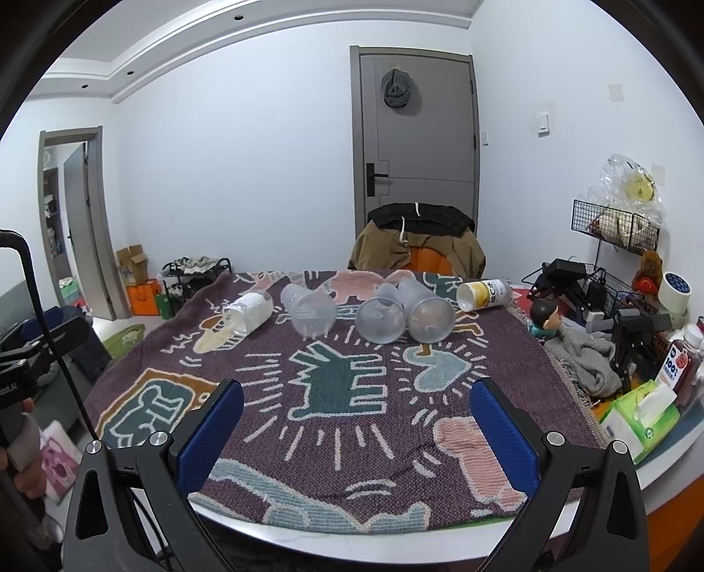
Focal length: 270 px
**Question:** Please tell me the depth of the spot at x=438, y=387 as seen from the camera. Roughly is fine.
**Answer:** Its depth is about 36 cm.

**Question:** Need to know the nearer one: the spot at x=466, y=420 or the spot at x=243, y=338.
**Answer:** Should be the spot at x=466, y=420.

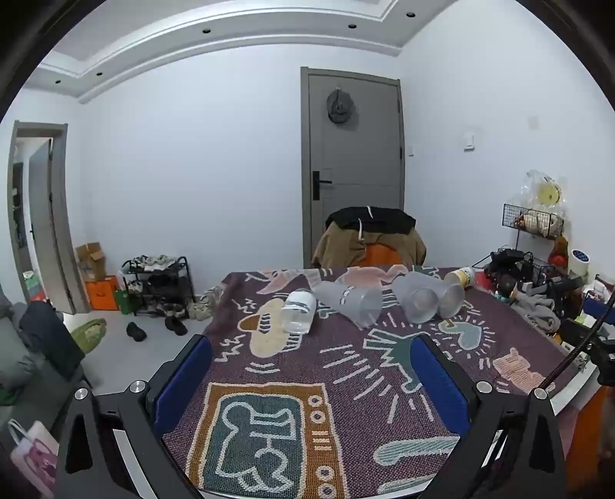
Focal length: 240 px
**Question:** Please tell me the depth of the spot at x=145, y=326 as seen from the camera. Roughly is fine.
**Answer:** Its depth is about 163 cm.

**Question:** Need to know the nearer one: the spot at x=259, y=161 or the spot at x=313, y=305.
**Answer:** Should be the spot at x=313, y=305.

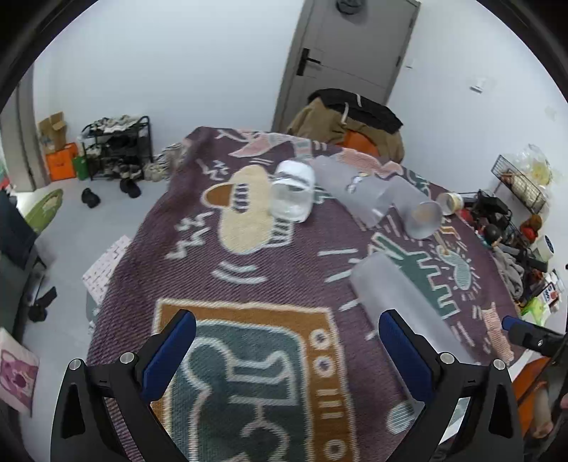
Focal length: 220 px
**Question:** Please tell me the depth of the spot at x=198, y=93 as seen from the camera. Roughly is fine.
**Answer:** Its depth is about 125 cm.

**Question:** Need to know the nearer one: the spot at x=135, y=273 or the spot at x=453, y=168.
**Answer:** Should be the spot at x=135, y=273.

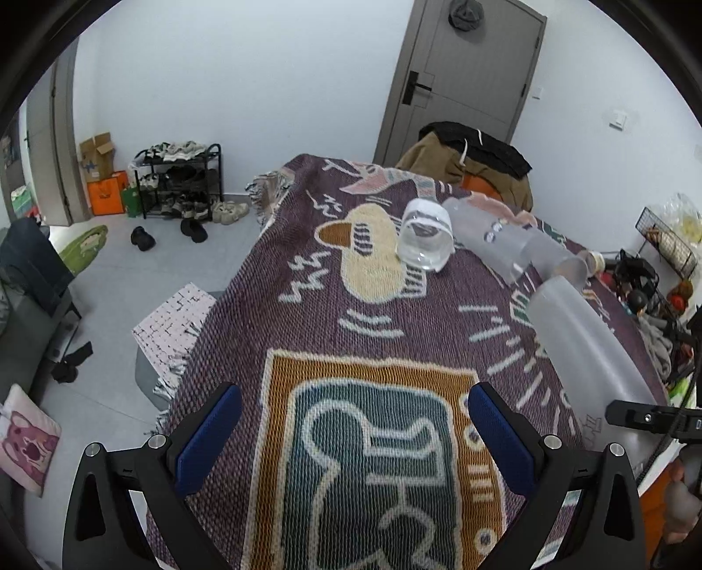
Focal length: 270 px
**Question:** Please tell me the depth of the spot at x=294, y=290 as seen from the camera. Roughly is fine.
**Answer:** Its depth is about 25 cm.

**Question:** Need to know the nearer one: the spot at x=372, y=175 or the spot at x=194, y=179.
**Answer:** Should be the spot at x=372, y=175.

